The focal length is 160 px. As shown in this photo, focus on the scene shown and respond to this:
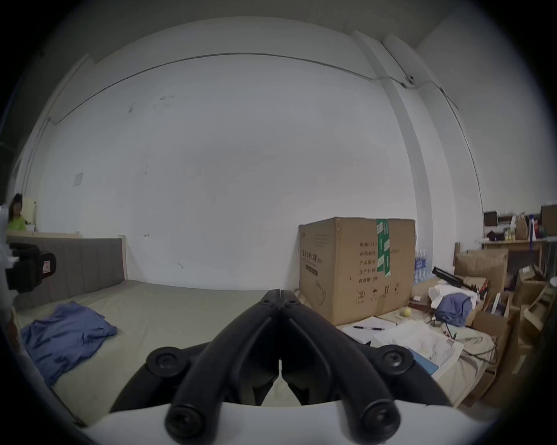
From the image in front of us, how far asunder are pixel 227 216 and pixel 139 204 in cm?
83.5

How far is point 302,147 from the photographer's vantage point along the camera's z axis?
4.392ft

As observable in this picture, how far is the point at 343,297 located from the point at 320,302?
16.5 cm

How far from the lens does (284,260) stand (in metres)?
1.239

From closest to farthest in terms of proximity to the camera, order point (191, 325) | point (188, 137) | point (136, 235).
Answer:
point (191, 325), point (136, 235), point (188, 137)

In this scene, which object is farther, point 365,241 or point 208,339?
point 365,241

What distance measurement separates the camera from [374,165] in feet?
4.774

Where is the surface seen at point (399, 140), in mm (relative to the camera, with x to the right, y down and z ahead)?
(1583, -1081, 1594)

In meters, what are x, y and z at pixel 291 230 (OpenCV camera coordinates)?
(0.101, 0.061, 1.264)

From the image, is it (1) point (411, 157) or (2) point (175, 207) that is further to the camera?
(1) point (411, 157)

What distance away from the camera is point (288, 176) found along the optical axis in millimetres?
1297

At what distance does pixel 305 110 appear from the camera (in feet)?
4.543

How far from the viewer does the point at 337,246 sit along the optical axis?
2.139ft

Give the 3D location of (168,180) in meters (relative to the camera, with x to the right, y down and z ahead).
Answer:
(-0.915, -0.352, 1.152)

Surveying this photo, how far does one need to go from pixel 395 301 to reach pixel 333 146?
1350mm

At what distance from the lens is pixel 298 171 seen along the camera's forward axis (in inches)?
51.72

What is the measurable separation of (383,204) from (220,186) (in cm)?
152.8

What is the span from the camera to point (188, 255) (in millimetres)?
1137

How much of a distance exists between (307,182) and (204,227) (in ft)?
2.933

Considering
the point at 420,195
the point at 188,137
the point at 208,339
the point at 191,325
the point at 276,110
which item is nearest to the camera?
the point at 208,339

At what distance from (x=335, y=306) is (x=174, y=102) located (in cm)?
217.8

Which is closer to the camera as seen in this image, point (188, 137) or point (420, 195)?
point (188, 137)

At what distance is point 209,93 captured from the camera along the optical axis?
1.260 meters
